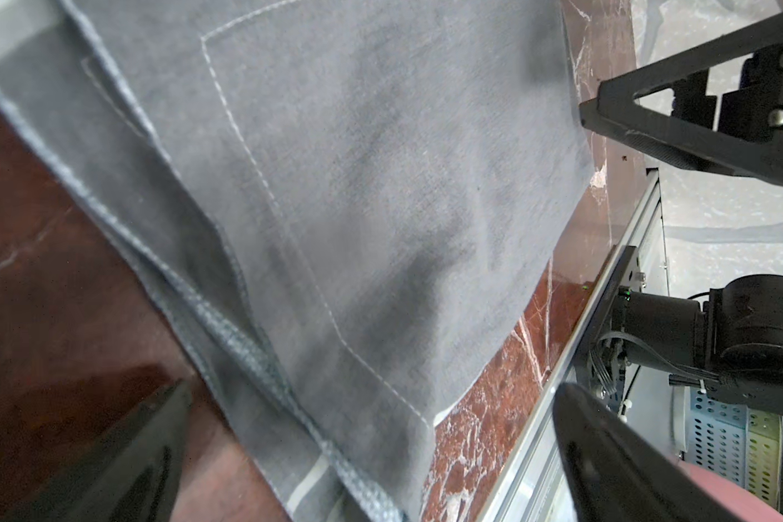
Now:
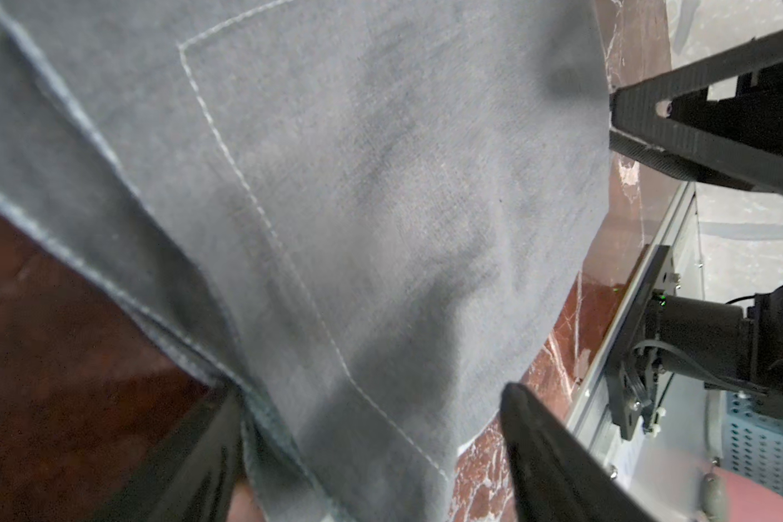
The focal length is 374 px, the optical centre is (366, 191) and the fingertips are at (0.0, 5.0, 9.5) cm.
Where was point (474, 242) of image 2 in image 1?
[453, 222]
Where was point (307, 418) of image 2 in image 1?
[303, 370]
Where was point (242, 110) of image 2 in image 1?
[250, 96]
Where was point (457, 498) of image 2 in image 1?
[433, 472]
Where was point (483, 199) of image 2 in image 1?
[461, 185]
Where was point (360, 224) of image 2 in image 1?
[352, 203]
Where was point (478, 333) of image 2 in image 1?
[456, 304]
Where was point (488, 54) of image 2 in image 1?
[466, 56]
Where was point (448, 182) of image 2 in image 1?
[429, 168]
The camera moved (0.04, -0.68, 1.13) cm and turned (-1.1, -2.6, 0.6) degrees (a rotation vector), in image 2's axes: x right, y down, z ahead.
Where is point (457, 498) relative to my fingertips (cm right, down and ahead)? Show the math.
In image 1: (433, 472)
Lens distortion: small
Corrected for the turn = (433, 472) rotated by (1.1, 2.6, -0.6) degrees = (452, 463)
Disparity in y = 463 − 498 = -35 px
Pixels from centre = 463 − 191 = 272 px
Depth = (focal length × move down − pixels from centre × move ahead) ÷ disparity = (374 × (-0.68) − 272 × 1.13) ÷ (-35) = (-254.32 − 307.36) ÷ (-35) = -561.68 ÷ (-35) = 16.0 cm
Right of the camera ≈ 3.9 cm
Down from the camera ≈ 12.3 cm
From the fingertips = (right, down, depth) − fingertips = (3.9, 12.3, 16.0) − (0.0, 5.0, 9.5) = (3.9, 7.3, 6.5) cm
Between the fingers? no
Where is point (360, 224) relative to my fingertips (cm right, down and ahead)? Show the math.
In image 1: (352, 203)
Lens distortion: small
Corrected for the turn = (352, 203) rotated by (1.1, 2.6, -0.6) degrees = (369, 196)
Disparity in y = 196 − 224 = -28 px
Pixels from centre = 196 − 191 = 5 px
Depth = (focal length × move down − pixels from centre × move ahead) ÷ disparity = (374 × (-0.68) − 5 × 1.13) ÷ (-28) = (-254.32 − 5.65) ÷ (-28) = -259.97 ÷ (-28) = 9.3 cm
Right of the camera = (x − centre x) × depth ÷ focal length = (360 − 366) × 9.3 ÷ 374 = -0.1 cm
Down from the camera = (y − centre y) × depth ÷ focal length = (224 − 191) × 9.3 ÷ 374 = 0.8 cm
From the fingertips = (right, down, depth) − fingertips = (-0.1, 0.8, 9.3) − (0.0, 5.0, 9.5) = (-0.1, -4.2, -0.2) cm
Between the fingers? no
